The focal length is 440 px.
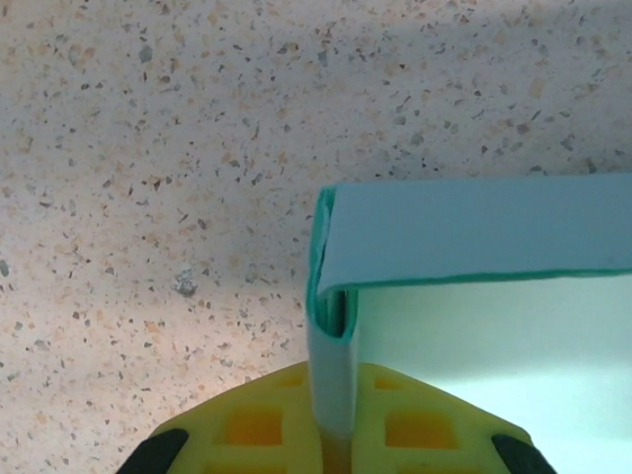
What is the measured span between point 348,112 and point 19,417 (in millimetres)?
151

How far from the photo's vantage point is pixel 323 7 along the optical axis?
4.83 inches

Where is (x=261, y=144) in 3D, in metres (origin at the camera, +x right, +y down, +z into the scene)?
(-0.016, -0.027, 0.130)

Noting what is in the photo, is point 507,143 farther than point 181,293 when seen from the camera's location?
No

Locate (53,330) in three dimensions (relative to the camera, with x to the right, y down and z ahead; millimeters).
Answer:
(-87, 31, 149)

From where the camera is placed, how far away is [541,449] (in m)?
0.125

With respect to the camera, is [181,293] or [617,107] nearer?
[617,107]

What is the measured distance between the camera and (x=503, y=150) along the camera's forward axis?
0.392 ft

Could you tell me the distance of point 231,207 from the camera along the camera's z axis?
0.440 ft

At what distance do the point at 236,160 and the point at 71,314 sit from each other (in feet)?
0.249

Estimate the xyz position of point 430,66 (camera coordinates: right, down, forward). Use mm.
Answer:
(32, -48, 120)

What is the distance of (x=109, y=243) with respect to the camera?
0.142m

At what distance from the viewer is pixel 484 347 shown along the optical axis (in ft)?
0.386

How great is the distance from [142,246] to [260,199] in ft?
0.136

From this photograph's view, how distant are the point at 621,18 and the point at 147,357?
0.558 feet

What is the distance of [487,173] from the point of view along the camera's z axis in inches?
4.75

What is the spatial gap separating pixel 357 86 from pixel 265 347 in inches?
3.27

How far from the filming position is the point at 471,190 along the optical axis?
0.340 feet

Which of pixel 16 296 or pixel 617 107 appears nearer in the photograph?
pixel 617 107

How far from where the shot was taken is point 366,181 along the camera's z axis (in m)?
0.126

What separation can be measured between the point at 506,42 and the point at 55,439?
19.0 centimetres
